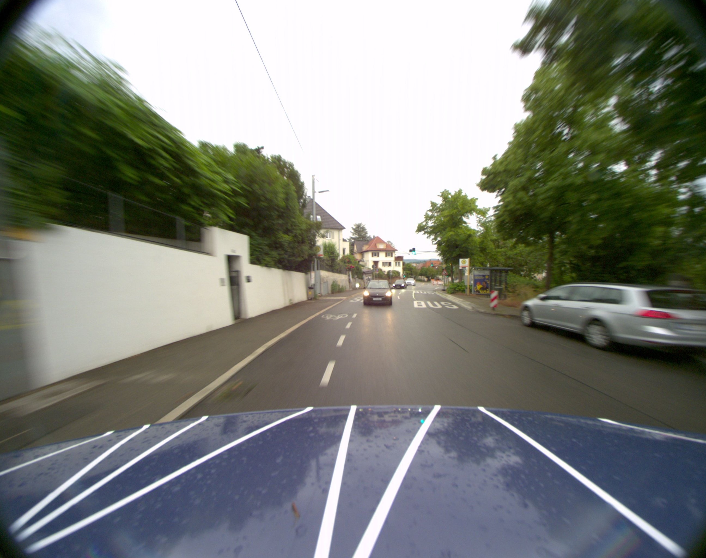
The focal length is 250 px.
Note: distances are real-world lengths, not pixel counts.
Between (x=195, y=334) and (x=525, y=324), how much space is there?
971 centimetres

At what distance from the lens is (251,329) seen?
315 inches

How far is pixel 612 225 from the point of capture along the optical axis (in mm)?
8292

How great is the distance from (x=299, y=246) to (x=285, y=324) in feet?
21.3

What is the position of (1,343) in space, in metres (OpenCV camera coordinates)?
(-4.25, 0.74, 2.99)

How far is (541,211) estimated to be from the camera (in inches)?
400

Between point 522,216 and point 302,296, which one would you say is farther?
point 302,296

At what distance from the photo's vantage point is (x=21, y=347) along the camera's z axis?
3161mm

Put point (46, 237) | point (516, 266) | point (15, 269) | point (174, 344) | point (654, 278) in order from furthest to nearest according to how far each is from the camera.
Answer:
point (516, 266) > point (654, 278) > point (174, 344) > point (46, 237) > point (15, 269)

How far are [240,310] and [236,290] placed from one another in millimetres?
740

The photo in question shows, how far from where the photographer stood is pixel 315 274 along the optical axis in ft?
56.4

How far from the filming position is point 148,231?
7.17 m

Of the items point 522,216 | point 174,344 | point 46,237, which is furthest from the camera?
point 522,216

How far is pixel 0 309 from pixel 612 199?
14272mm

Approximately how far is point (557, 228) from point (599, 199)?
256 cm

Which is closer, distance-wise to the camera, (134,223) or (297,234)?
(134,223)

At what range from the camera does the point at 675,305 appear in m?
5.18

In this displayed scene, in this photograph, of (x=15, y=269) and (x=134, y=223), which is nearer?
(x=15, y=269)

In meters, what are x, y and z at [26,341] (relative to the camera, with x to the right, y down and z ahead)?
(-4.28, 0.78, 3.24)

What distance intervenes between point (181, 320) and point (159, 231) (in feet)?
11.0

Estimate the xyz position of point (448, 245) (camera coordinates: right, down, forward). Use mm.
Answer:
(10120, -3871, 26657)

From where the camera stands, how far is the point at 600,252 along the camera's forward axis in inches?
510

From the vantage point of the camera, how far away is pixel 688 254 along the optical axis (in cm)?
1103
